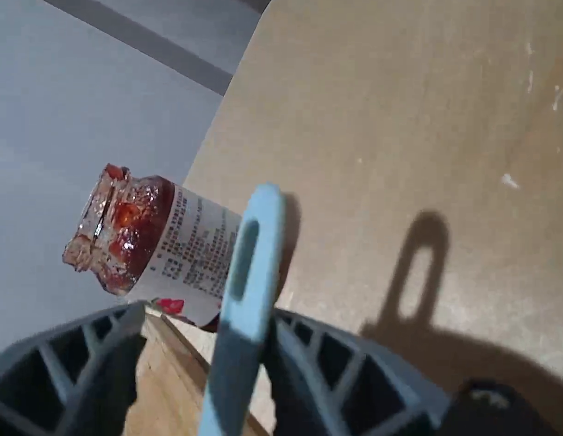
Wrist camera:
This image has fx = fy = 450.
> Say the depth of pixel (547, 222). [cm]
around 11.1 cm
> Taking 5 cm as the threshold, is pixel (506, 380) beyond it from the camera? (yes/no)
yes
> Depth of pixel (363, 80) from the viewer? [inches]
around 8.7 in
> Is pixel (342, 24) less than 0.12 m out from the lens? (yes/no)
no
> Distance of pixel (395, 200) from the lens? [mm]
around 165 mm
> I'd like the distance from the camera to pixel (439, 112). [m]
around 0.164 m
